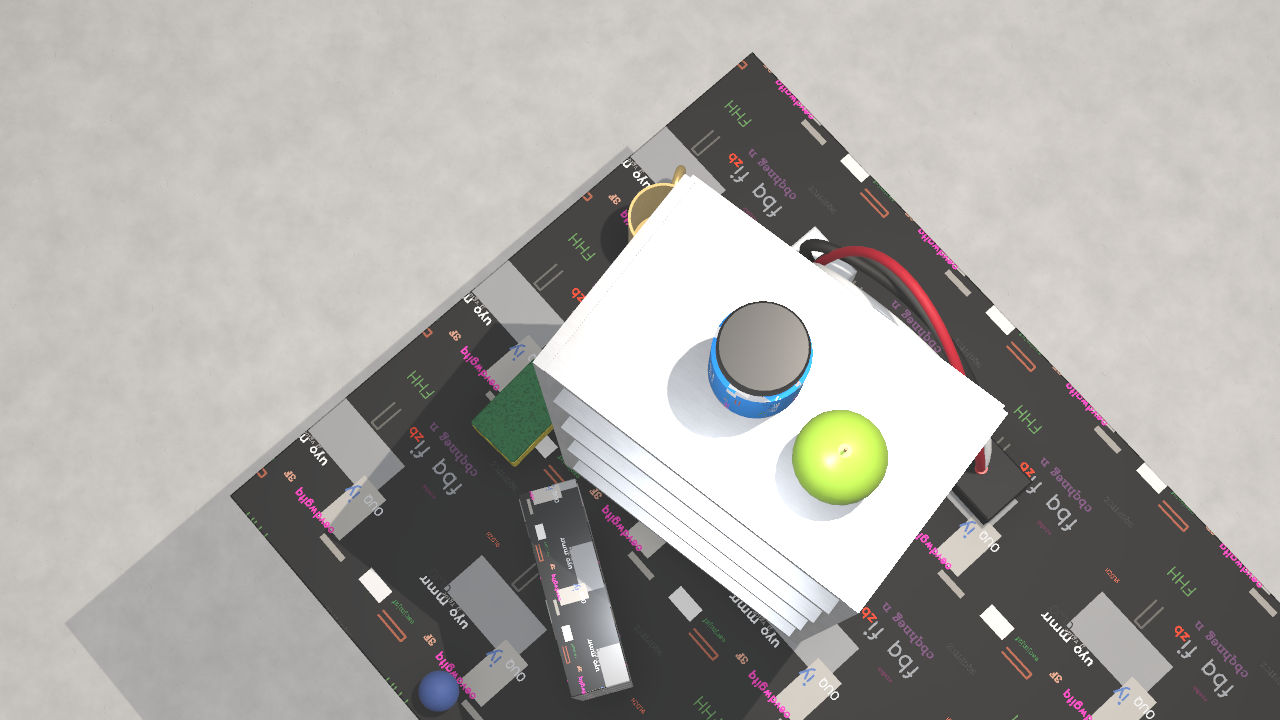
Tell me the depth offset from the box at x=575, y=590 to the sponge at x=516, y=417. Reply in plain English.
Around 0.30 m deeper.
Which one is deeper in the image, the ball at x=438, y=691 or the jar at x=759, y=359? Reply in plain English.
The ball is deeper.
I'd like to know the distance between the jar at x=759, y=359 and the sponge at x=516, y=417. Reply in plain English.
They're about 0.66 m apart.
